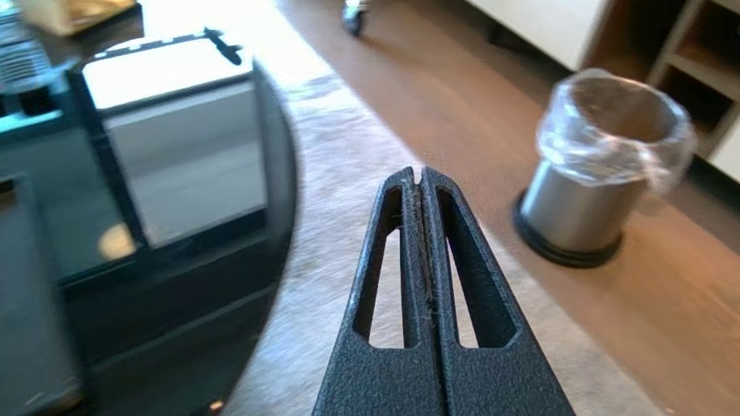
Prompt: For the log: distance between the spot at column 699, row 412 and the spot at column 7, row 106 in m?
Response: 1.052 m

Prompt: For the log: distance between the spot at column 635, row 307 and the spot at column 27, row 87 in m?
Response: 1.005 m

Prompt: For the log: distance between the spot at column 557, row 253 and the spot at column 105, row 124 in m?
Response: 0.821 m

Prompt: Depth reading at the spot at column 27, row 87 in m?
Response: 0.577 m

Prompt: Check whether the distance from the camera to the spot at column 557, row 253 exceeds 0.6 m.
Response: yes

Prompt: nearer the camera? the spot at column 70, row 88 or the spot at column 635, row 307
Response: the spot at column 70, row 88

